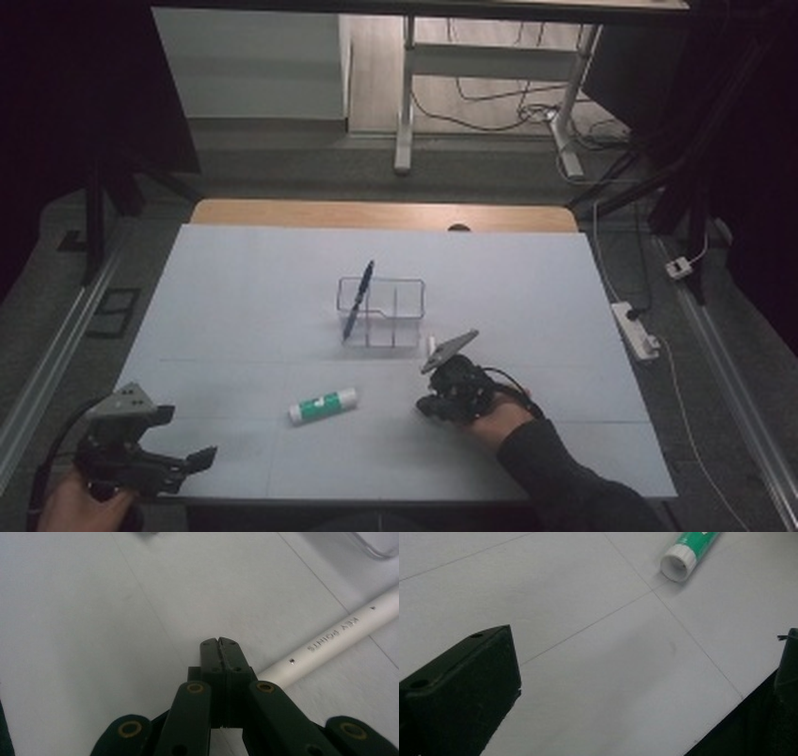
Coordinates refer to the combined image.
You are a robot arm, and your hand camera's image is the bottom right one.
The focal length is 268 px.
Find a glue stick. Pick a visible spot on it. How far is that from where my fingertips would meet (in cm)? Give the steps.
Where the fingertips would meet: at (641, 649), depth ≈ 10.8 cm
Glue stick: at (692, 539), depth ≈ 20.6 cm
Ahead = object depth - fingertip depth = 20.6 - 10.8 = 9.8 cm
Right of the fingertips ≈ 4.4 cm
Down from the fingertips ≈ -8.9 cm
Distance = √(ahead² + right² + down²) = √(9.8² + 4.4² + (-8.9)²) = 14.0 cm
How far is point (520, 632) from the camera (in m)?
0.177
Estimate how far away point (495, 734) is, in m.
0.152
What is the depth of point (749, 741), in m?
0.223
